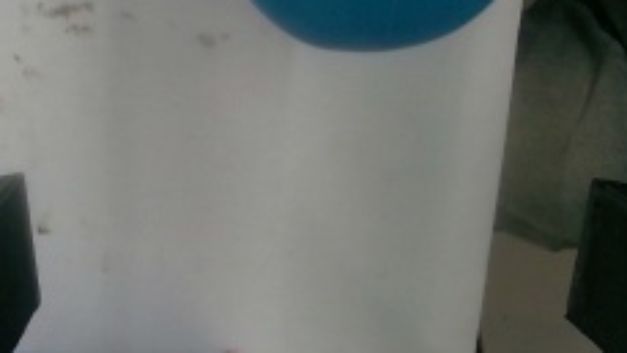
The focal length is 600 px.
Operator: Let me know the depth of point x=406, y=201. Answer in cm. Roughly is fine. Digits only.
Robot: 34
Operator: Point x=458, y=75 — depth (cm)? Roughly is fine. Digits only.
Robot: 32
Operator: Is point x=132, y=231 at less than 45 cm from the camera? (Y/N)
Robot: Y.
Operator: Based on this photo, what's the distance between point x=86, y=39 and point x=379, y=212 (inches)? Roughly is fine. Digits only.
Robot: 7
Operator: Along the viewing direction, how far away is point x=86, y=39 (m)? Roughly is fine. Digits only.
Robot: 0.30
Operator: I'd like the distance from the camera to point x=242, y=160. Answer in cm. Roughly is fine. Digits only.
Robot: 33
